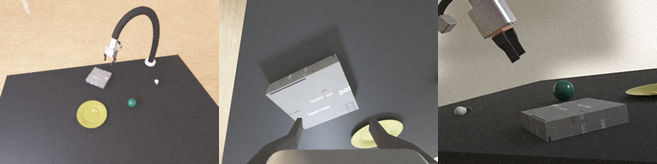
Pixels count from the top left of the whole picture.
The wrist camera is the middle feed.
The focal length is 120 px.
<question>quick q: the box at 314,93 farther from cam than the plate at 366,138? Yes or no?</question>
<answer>no</answer>
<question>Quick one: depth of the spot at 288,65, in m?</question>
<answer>I'd estimate 0.219 m.</answer>
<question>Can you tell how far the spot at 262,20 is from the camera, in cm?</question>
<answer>17.0 cm from the camera.</answer>
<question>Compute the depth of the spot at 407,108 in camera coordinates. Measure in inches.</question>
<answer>Its depth is about 14.5 in.</answer>
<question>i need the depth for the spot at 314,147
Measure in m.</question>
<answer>Maybe 0.436 m.</answer>
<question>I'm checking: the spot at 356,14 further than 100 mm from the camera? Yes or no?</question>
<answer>yes</answer>
